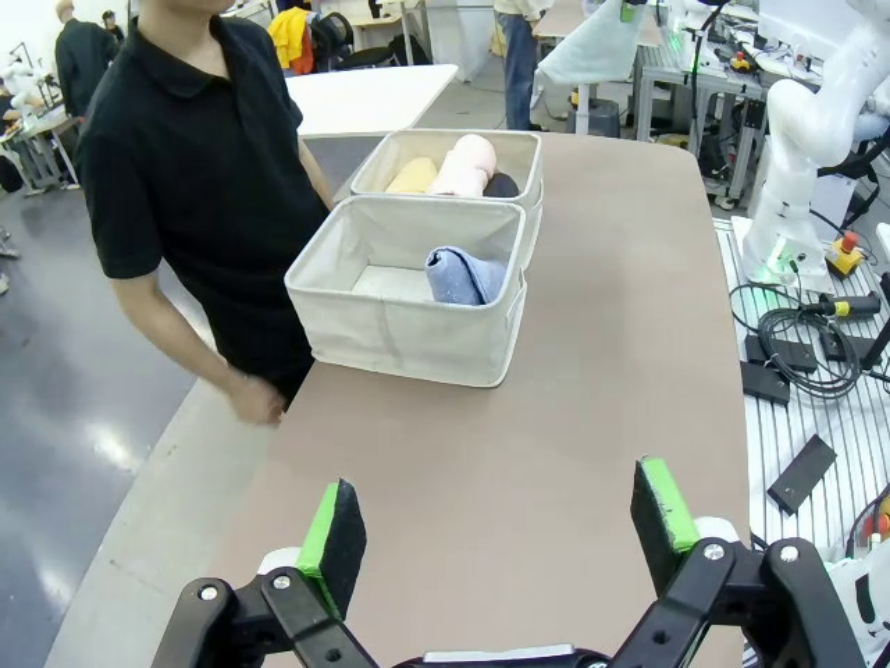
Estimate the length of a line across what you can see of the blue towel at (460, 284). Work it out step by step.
Actual span ≈ 5.8 cm
Opposite edges: (455, 304), (469, 256)
Span in the image = √((469 − 455)² + (304 − 256)²) = 50 px
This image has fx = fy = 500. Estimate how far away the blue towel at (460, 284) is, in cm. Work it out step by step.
Depth = focal length × actual span ÷ span in the image = 500 × 5.8 ÷ 50 = 58.0 cm
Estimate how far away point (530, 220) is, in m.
0.76
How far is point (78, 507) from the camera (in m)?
1.52
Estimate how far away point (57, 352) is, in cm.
214.3
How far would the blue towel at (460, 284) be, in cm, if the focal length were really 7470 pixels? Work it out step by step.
Depth = focal length × actual span ÷ span in the image = 7470 × 5.8 ÷ 50 = 866.5 cm
